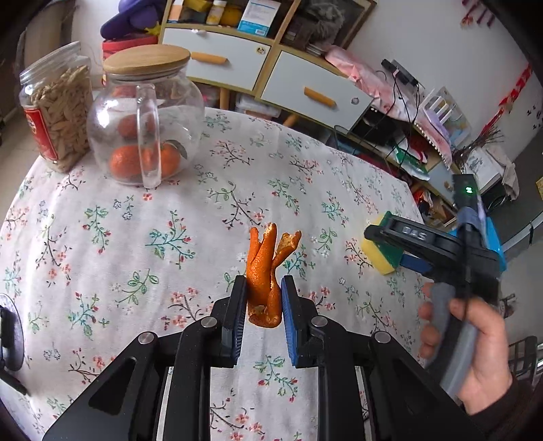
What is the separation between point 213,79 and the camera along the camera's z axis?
56.7cm

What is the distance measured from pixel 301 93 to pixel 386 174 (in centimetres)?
41.7

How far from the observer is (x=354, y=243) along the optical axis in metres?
0.268

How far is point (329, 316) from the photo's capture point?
20.1 cm

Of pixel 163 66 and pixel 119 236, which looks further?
pixel 119 236

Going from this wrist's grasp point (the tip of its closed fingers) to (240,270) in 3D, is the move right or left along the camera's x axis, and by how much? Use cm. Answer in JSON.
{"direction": "left", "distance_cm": 2.3}

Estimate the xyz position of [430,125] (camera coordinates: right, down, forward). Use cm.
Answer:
(79.6, -49.9, 67.6)

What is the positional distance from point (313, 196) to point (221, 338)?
9.46 inches

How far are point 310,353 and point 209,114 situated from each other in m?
0.335

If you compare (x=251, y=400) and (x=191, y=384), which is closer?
(x=191, y=384)

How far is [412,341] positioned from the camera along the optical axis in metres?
0.223

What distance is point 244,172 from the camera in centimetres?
24.9

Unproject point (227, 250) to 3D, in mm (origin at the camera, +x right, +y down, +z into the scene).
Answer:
(-36, 20, 194)

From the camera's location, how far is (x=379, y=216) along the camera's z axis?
31.9 centimetres

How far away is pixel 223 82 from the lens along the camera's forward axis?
1.911 ft

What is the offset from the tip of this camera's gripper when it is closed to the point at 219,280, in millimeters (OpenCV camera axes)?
(-41, 11, 47)

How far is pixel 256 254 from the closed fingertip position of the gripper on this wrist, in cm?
2.0

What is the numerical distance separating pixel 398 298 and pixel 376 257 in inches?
3.12

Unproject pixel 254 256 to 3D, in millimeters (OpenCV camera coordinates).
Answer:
(-7, 17, 126)

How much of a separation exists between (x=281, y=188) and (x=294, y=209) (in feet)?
0.104

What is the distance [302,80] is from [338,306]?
67.9 cm

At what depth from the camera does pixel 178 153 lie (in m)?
0.203

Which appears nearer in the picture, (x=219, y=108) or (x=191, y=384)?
(x=191, y=384)

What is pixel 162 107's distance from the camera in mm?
138

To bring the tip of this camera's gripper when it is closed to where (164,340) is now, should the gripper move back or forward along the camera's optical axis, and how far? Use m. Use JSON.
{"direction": "back", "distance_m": 0.066}

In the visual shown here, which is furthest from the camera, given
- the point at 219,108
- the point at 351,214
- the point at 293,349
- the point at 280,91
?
the point at 219,108

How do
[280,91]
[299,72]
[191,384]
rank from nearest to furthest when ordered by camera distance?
[191,384]
[299,72]
[280,91]
